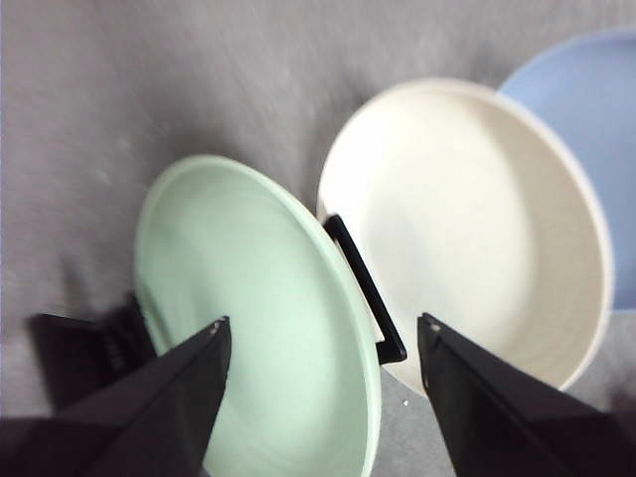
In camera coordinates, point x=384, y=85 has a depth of 435 millimetres.
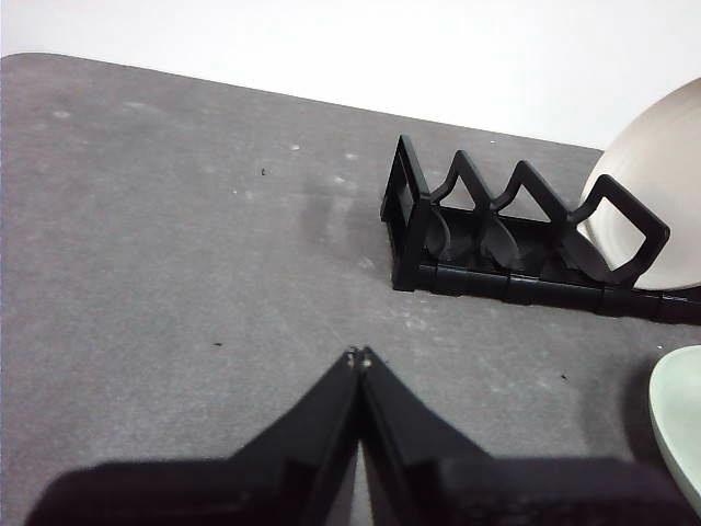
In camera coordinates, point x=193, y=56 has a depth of 683 millimetres.
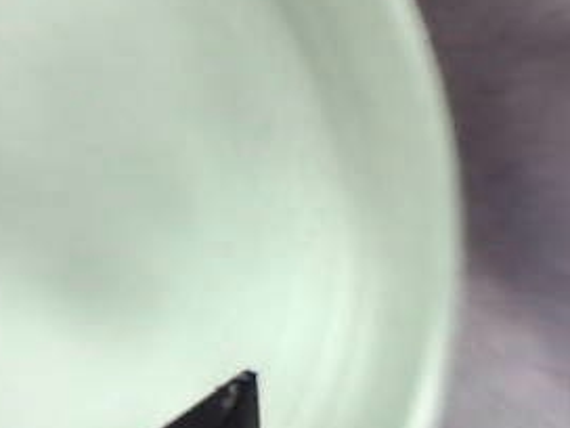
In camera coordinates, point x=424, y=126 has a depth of 173 millimetres.
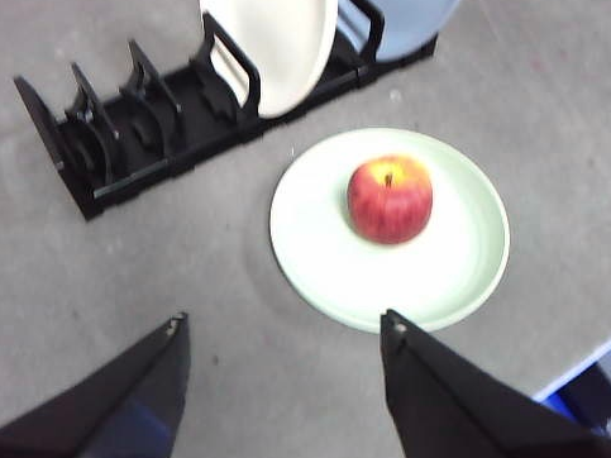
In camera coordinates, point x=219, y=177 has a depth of 544 millimetres.
